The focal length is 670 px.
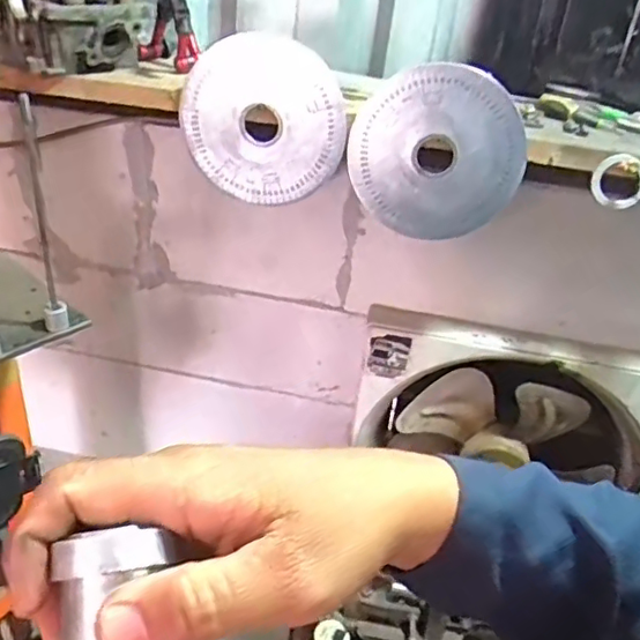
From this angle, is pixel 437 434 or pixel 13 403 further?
pixel 437 434

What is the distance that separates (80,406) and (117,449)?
9.0 cm

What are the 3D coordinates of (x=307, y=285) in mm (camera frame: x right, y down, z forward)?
(-15, -43, 850)

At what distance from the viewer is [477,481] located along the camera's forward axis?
0.915 ft

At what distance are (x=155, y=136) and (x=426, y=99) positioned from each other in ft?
1.10

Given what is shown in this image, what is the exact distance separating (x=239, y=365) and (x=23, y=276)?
367mm

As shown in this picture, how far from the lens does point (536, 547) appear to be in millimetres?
284

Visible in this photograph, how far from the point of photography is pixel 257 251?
2.772 ft

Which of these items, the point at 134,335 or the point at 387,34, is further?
the point at 134,335

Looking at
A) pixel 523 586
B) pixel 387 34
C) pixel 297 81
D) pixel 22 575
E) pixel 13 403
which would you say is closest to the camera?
pixel 22 575

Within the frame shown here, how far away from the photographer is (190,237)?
33.42 inches

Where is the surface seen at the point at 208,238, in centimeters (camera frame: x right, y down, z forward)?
(-14.1, -10.3, 84.7)

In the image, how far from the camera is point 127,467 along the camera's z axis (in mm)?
231

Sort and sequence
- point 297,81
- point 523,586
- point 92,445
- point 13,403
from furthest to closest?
point 92,445, point 13,403, point 297,81, point 523,586

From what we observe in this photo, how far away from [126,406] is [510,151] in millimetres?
673

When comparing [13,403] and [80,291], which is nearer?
[13,403]

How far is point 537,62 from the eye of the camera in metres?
0.77

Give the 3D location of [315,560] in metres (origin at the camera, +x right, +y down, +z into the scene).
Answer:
(-0.001, 0.080, 0.221)

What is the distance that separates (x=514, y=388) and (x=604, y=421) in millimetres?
146

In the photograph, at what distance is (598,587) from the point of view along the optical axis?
292 millimetres

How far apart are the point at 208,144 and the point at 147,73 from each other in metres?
0.12

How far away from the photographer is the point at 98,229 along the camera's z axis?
86.1 centimetres

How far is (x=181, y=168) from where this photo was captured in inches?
31.46
